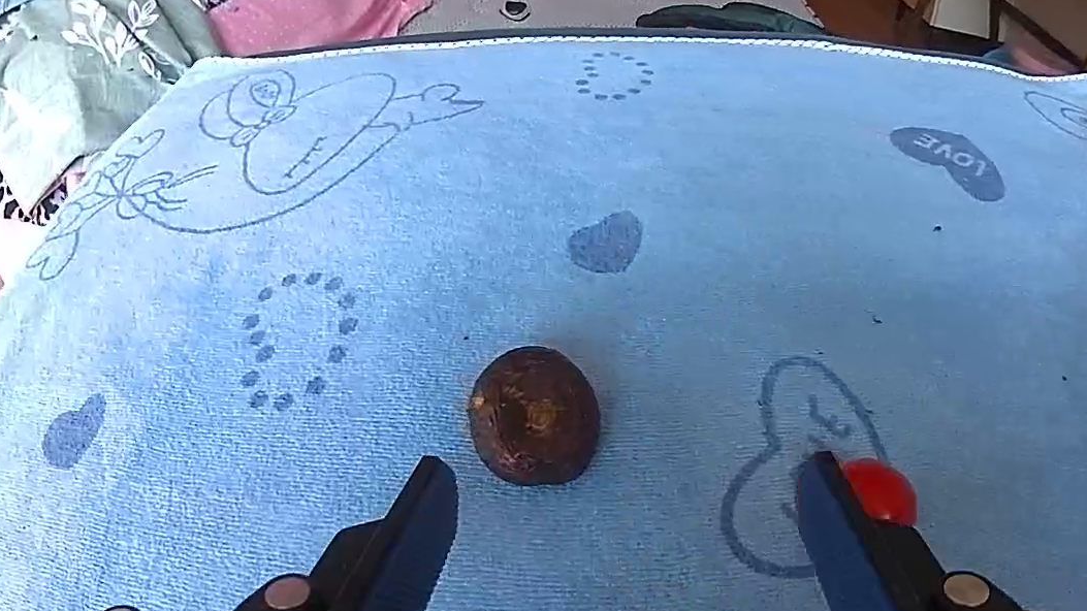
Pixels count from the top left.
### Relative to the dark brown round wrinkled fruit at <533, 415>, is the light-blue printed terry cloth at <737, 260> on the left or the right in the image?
right

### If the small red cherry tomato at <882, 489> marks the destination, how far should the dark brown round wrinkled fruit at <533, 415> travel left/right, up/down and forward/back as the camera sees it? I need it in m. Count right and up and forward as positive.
[+0.099, -0.021, -0.015]

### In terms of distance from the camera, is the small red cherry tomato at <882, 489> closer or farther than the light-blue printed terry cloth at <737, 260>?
closer

